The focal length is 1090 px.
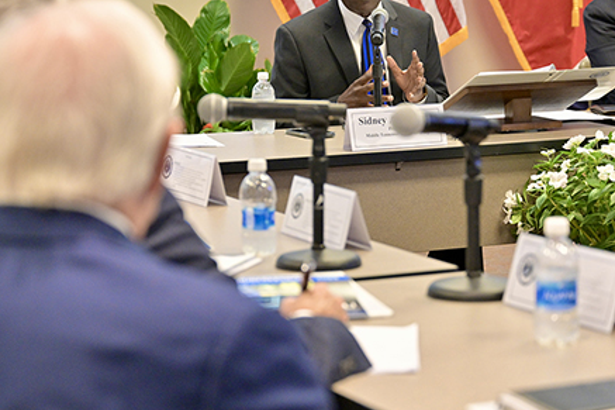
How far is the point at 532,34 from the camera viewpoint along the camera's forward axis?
22.8 feet

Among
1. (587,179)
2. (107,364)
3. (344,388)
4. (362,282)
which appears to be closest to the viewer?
(107,364)

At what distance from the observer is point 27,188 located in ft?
3.05

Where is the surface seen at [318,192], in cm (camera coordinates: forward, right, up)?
(227, 2, 3)

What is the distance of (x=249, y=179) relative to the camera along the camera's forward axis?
2.62m

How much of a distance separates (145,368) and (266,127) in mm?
3490

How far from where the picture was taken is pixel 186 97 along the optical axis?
5.99m

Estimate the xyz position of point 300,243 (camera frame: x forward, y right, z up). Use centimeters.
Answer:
(252, -2, -9)

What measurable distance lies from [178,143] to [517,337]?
2.31m

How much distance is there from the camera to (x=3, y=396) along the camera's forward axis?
2.92 feet

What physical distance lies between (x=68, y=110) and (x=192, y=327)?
0.21m

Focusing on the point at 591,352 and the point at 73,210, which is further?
the point at 591,352

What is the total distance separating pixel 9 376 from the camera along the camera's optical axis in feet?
2.92

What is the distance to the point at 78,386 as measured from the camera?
872 mm

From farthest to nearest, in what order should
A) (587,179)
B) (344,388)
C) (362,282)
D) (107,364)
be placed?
(587,179) > (362,282) > (344,388) > (107,364)

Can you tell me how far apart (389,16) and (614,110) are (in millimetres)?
1032

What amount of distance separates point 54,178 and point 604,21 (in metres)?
4.74

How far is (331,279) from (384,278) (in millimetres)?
118

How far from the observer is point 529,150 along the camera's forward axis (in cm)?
376

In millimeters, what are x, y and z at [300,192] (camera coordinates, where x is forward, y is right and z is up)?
(2590, -17, 30)

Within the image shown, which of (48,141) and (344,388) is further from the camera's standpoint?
(344,388)

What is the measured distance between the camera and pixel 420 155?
11.9ft

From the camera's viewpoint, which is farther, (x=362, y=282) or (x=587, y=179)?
(x=587, y=179)
